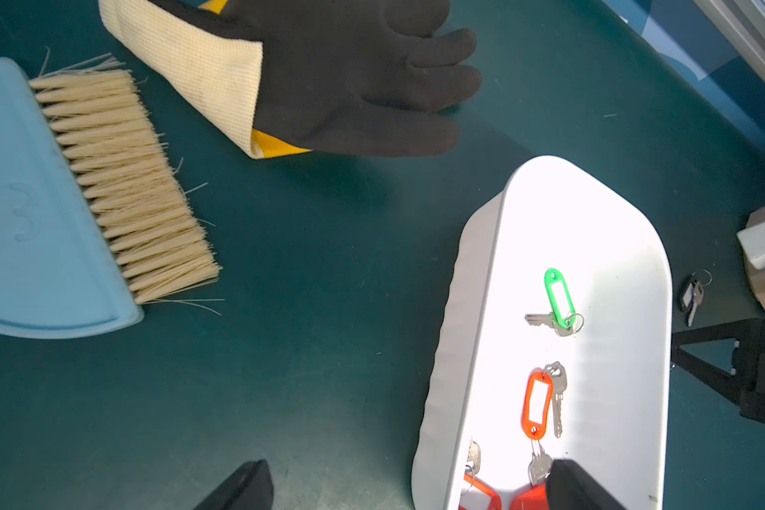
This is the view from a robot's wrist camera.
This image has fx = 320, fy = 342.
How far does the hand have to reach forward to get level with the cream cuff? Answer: It's 0.122 m.
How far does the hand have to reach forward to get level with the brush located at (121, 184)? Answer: It's 0.095 m.
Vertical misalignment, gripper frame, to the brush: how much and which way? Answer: Just 0.055 m up.
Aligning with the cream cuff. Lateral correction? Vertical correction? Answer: Move 0.105 m to the left and 0.102 m up to align with the cream cuff.
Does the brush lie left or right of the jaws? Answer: Left, as far as I can tell.
